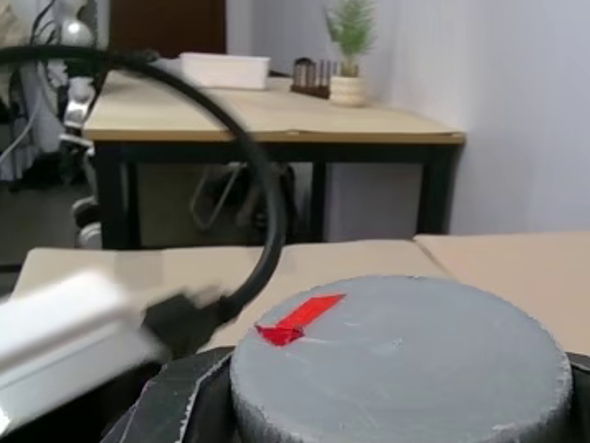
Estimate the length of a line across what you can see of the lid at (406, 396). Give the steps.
True size ≈ 4.4 cm
Endpoints: (233, 396), (569, 396)
Size in pixels = 569 − 233 = 336 px
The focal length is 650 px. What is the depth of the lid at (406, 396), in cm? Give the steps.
Distance from the camera = focal length × true size / size in pixels = 650 × 4.4 / 336 = 8.5 cm
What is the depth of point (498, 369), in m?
0.090
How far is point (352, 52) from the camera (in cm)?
134.0
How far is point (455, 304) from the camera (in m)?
0.107
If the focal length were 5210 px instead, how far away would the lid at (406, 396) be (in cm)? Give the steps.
Distance from the camera = focal length × true size / size in pixels = 5210 × 4.4 / 336 = 68.2 cm
